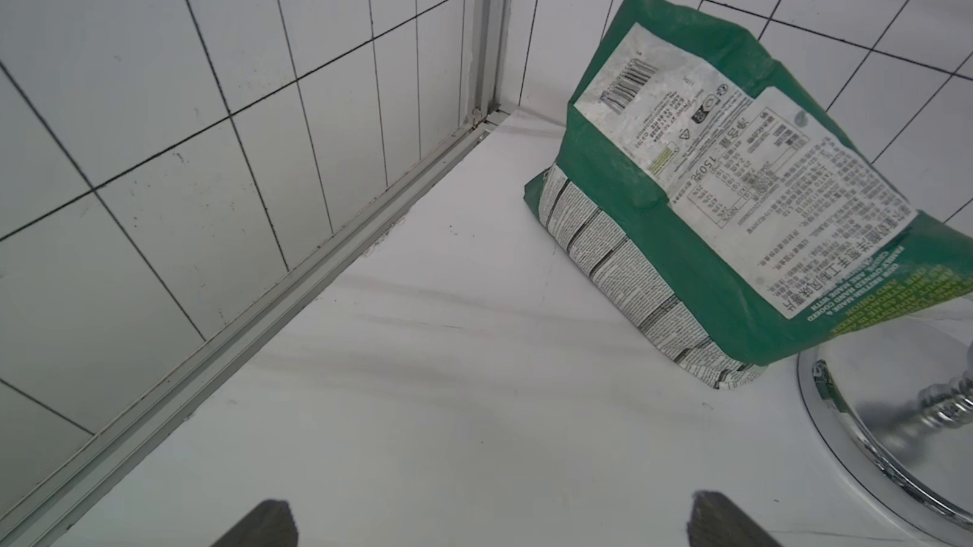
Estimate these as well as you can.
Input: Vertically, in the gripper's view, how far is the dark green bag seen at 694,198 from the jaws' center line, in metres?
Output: 0.017 metres up in the wrist view.
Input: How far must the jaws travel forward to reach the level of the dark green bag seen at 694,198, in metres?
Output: 0.178 metres from the fingertips.
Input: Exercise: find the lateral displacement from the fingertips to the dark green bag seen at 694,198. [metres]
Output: Best guess: 0.136 metres right.
